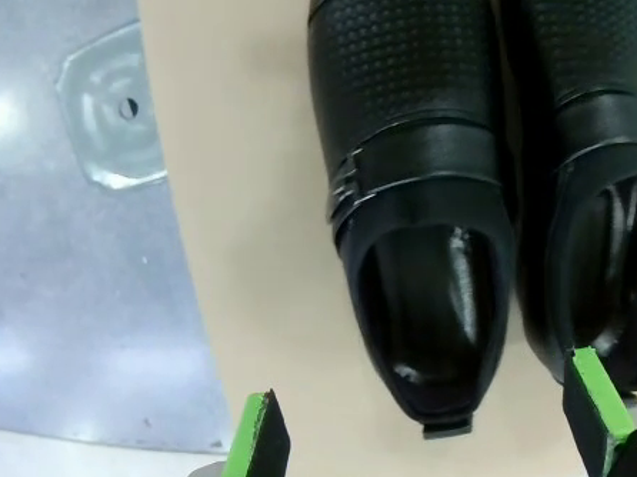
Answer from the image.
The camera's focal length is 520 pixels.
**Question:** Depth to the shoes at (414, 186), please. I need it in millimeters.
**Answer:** roughly 186 millimeters

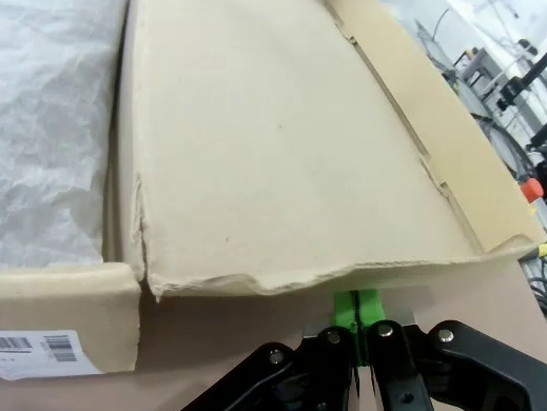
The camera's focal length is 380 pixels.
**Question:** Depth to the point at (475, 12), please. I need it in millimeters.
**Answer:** roughly 981 millimeters

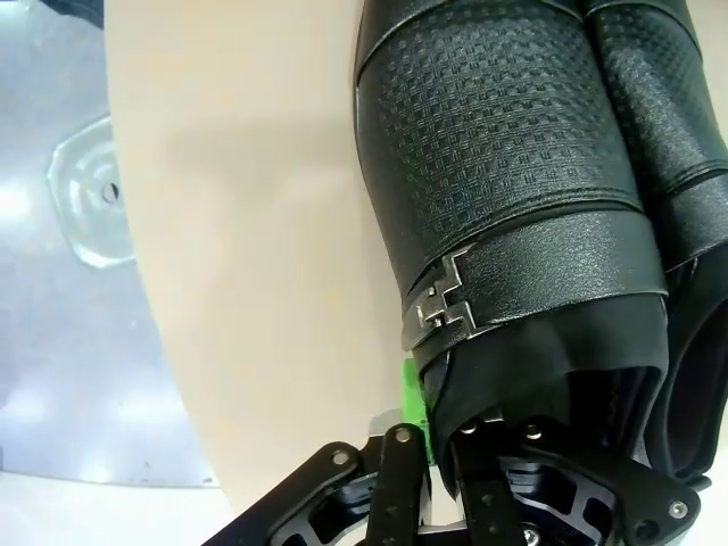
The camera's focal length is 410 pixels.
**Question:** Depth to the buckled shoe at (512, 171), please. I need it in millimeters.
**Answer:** roughly 102 millimeters

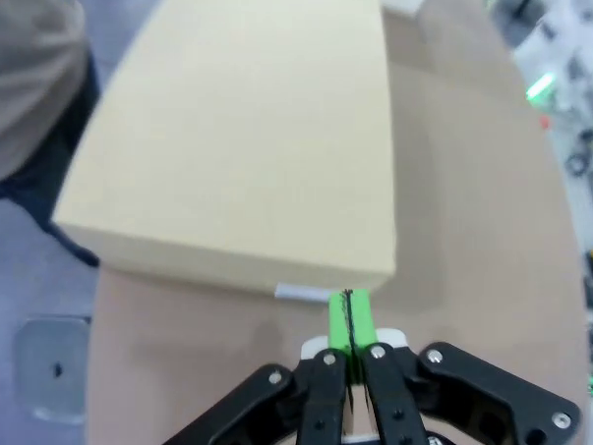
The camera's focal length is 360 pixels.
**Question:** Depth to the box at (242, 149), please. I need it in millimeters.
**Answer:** roughly 230 millimeters

